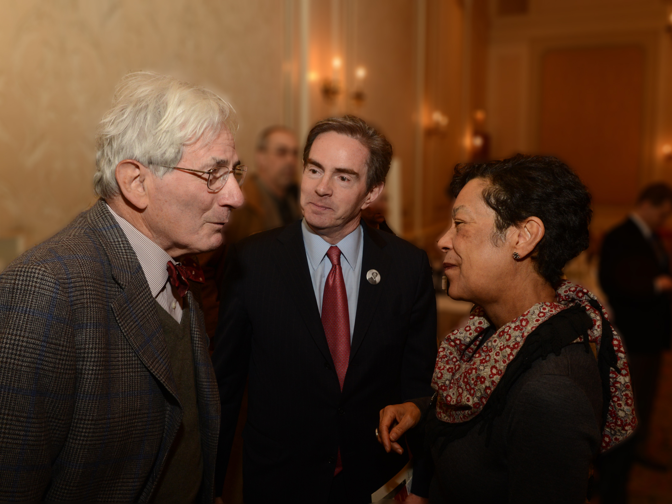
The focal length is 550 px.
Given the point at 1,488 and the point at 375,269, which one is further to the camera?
the point at 375,269

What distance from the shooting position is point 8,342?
0.96 metres

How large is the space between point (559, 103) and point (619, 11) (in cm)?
198

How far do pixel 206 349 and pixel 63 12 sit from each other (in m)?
2.09

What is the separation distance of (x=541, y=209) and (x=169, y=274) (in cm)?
86

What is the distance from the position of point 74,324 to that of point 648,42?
1230 cm

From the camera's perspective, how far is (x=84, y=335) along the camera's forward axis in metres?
1.04

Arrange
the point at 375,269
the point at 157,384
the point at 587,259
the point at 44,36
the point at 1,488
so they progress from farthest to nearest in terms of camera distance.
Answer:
the point at 587,259
the point at 44,36
the point at 375,269
the point at 157,384
the point at 1,488

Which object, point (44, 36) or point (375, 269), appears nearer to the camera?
point (375, 269)

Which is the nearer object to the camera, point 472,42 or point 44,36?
point 44,36

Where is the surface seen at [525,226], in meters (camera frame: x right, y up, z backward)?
(0.44, 0.06, -1.28)

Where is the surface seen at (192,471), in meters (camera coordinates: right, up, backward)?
(-0.34, -0.52, -1.33)

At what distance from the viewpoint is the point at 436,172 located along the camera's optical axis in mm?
8939

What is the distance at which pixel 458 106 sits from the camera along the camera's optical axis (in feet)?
33.2

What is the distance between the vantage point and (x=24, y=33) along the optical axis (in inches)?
96.3

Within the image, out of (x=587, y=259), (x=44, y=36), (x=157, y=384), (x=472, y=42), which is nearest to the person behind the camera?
(x=157, y=384)

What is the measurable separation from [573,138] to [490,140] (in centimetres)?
165

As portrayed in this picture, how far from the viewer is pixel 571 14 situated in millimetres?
11131

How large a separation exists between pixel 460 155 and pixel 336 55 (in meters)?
5.89

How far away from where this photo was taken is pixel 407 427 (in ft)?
4.62

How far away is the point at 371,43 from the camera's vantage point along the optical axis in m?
6.24

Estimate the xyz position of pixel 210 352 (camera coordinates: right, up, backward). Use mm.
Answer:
(-371, -297, -1638)

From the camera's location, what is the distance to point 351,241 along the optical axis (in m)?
1.66
